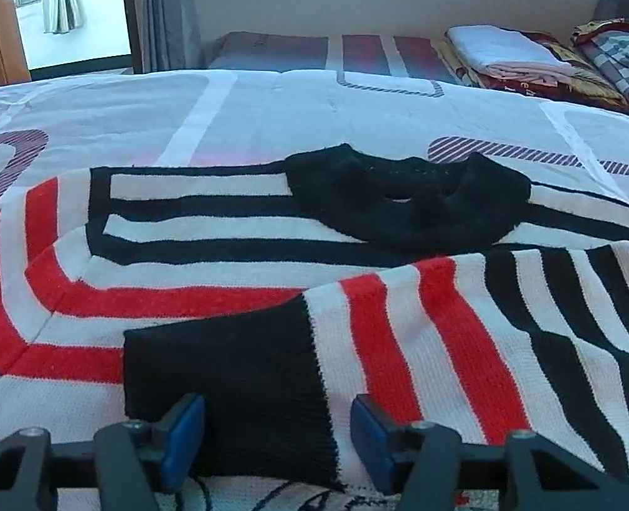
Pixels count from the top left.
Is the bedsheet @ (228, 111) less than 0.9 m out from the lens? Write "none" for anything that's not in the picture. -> Yes
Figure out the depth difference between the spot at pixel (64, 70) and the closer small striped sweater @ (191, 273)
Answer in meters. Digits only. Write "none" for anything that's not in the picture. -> 2.694
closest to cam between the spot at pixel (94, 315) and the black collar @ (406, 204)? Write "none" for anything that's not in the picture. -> spot at pixel (94, 315)
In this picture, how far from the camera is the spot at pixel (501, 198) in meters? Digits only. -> 0.273
